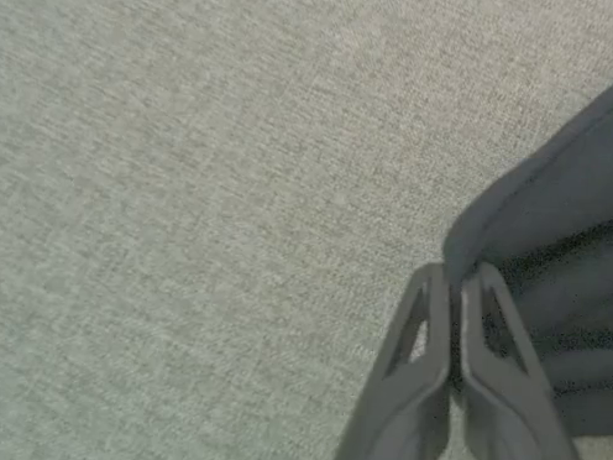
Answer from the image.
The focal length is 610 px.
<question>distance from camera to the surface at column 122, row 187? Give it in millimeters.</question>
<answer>151mm</answer>
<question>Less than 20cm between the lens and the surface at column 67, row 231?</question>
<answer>yes</answer>
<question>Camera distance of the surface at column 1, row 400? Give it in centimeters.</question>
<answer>13.7cm</answer>
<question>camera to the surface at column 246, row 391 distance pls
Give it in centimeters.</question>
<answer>13.3cm</answer>
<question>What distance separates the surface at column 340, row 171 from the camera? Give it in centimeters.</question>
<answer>14.7cm</answer>
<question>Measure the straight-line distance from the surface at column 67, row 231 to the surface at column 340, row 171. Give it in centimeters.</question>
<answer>6.0cm</answer>
